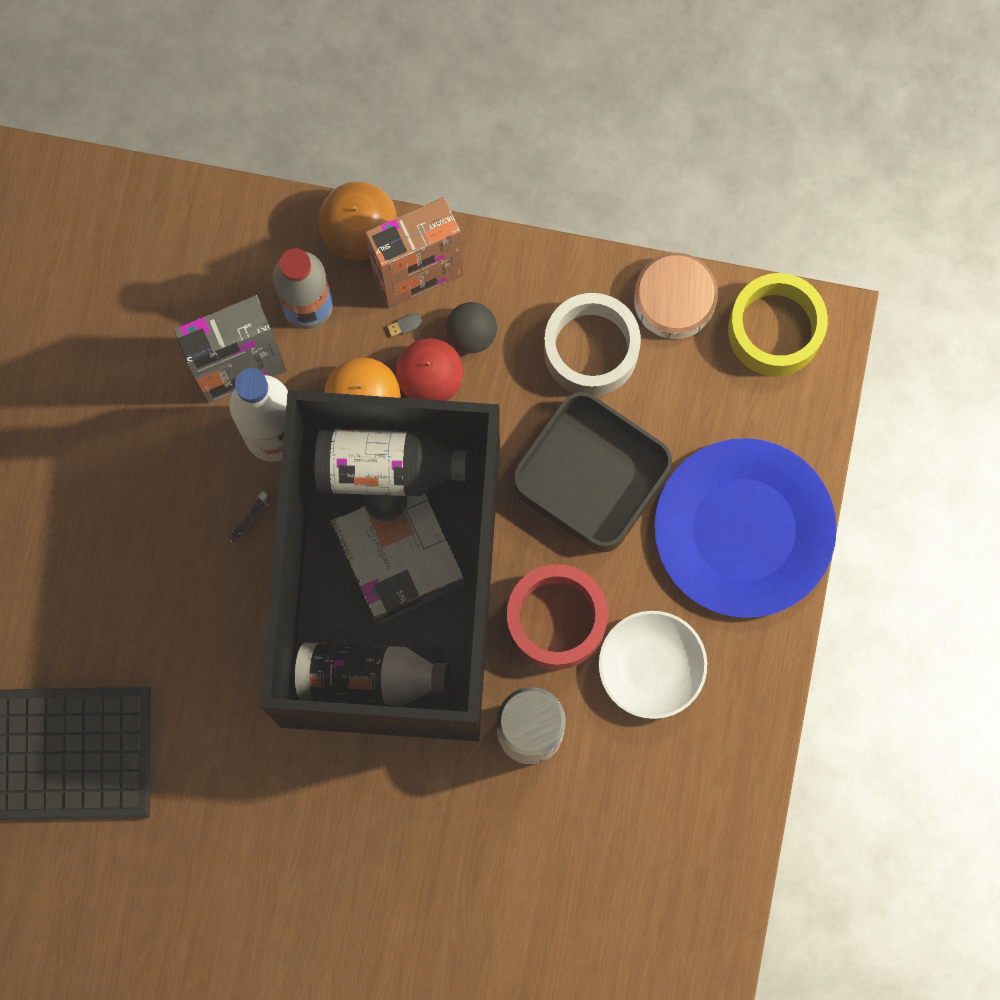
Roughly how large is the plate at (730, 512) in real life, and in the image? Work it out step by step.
Real size ≈ 18.3 cm
Opposite edges: (682, 464), (809, 591)
Size in pixels = √((809 - 682)² + (591 - 464)²) = 180 px
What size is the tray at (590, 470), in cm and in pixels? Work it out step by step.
Real size ≈ 13.2 cm
Opposite edges: (539, 435), (645, 508)
Size in pixels = √((645 - 539)² + (508 - 435)²) = 129 px
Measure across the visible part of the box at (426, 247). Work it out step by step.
Real size ≈ 9.9 cm
Opposite edges: (373, 271), (460, 233)
Size in pixels = √((460 - 373)² + (271 - 233)²) = 95 px
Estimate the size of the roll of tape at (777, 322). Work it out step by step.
Real size ≈ 10.5 cm
Opposite edges: (754, 370), (800, 278)
Size in pixels = √((800 - 754)² + (370 - 278)²) = 103 px
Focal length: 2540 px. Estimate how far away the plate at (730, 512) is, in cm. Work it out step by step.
Depth = focal length × real size / size in pixels = 2540 × 18.3 / 180 = 258.2 cm
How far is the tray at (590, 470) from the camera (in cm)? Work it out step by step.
Depth = focal length × real size / size in pixels = 2540 × 13.2 / 129 = 259.9 cm
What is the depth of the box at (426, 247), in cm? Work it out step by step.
Depth = focal length × real size / size in pixels = 2540 × 9.9 / 95 = 264.7 cm
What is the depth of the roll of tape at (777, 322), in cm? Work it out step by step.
Depth = focal length × real size / size in pixels = 2540 × 10.5 / 103 = 258.9 cm
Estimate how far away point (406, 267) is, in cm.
251.7
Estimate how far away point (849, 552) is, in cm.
331.8
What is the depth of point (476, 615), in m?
2.358
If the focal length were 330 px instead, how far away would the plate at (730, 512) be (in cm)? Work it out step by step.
Depth = focal length × real size / size in pixels = 330 × 18.3 / 180 = 33.5 cm
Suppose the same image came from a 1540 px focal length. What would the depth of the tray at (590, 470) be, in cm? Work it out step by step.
Depth = focal length × real size / size in pixels = 1540 × 13.2 / 129 = 157.6 cm
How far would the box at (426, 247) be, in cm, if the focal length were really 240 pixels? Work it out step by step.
Depth = focal length × real size / size in pixels = 240 × 9.9 / 95 = 25.0 cm
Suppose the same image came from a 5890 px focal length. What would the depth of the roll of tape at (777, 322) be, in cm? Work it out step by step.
Depth = focal length × real size / size in pixels = 5890 × 10.5 / 103 = 600.4 cm
